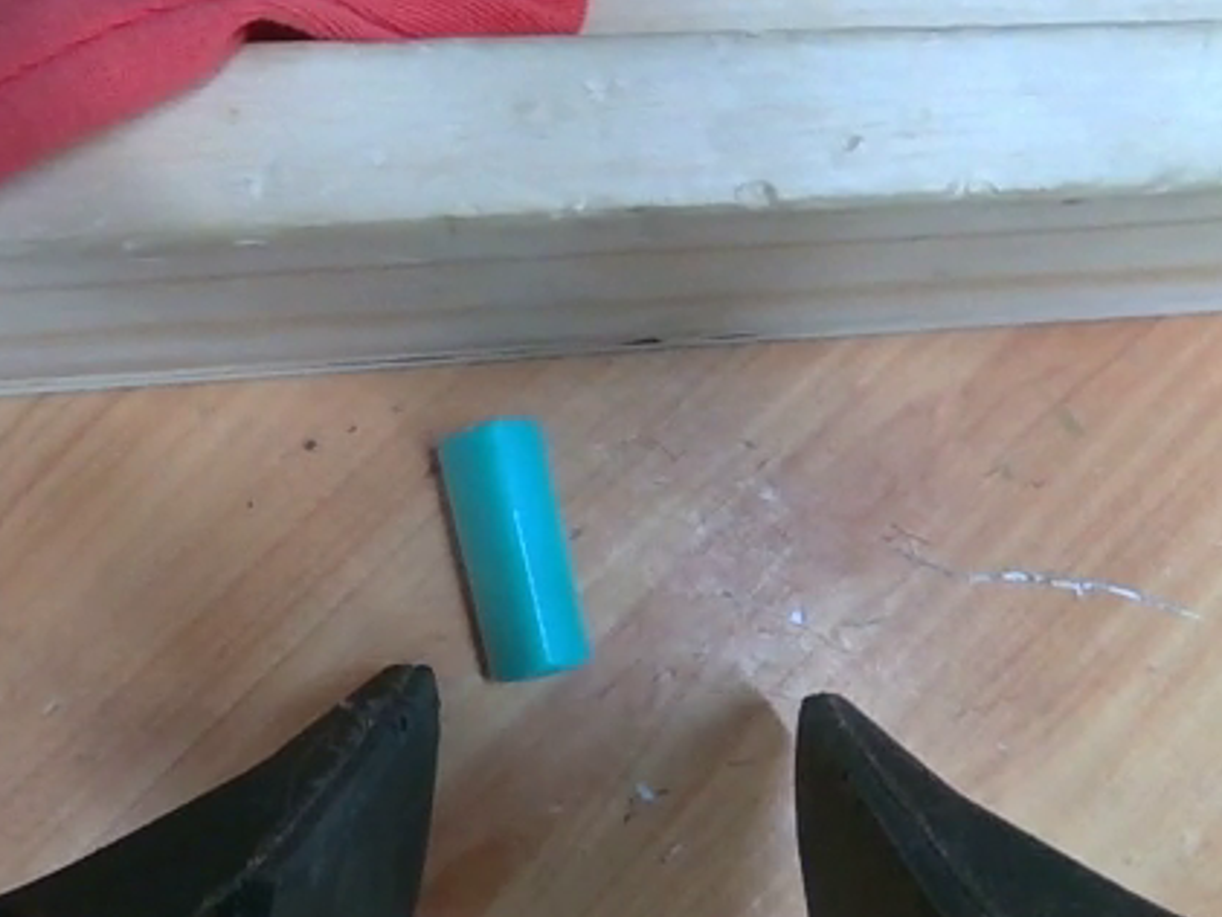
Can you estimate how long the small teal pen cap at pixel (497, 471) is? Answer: 3.0 centimeters
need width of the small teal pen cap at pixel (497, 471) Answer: 1.2 centimeters
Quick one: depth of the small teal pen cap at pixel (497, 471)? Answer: 14.7 centimeters
